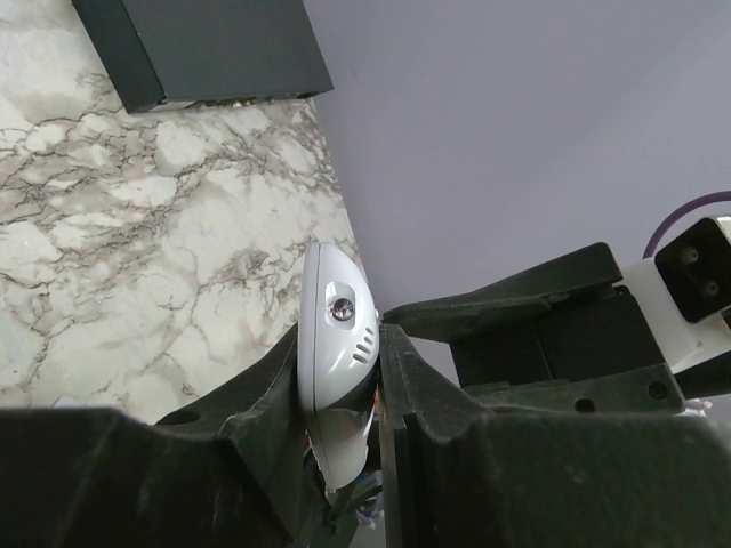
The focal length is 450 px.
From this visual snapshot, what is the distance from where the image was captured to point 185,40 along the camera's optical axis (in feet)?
1.295

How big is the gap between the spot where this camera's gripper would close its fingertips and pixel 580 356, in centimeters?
13.9

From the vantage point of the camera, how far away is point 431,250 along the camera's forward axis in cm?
80.2

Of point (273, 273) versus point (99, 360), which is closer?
point (99, 360)

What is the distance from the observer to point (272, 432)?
0.260 ft

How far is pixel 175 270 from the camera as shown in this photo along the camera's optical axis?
0.384 metres

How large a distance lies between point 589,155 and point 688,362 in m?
0.560

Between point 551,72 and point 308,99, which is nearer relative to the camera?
point 551,72

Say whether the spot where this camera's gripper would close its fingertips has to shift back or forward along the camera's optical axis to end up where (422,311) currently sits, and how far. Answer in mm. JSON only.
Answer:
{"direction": "forward", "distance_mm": 50}

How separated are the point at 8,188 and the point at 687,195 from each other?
807 mm

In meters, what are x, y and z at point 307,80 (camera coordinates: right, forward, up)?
(-0.089, 0.649, 0.290)

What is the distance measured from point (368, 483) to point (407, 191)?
0.473 meters

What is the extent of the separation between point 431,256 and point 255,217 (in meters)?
0.378

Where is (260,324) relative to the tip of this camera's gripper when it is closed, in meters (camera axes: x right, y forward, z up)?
(-0.109, 0.332, -0.030)

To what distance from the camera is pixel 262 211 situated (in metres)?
0.533

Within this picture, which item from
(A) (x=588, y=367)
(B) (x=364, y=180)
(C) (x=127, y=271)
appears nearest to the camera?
(A) (x=588, y=367)

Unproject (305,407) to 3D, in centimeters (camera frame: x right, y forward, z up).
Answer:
(-1.5, 10.3, -2.9)

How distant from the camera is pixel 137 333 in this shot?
333 mm

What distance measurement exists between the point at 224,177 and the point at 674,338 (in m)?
0.426

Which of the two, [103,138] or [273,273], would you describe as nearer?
[103,138]

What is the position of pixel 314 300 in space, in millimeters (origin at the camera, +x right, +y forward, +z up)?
(-13, 106, -5)

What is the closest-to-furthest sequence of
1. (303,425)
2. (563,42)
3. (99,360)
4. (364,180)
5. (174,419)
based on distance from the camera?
(174,419) → (303,425) → (99,360) → (563,42) → (364,180)

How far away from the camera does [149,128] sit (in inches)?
15.41

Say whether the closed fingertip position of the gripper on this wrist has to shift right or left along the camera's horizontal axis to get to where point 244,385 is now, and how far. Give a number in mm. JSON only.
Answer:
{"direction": "left", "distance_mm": 19}

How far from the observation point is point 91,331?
0.980ft

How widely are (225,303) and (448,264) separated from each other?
0.464 meters

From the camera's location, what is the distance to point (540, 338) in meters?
0.237
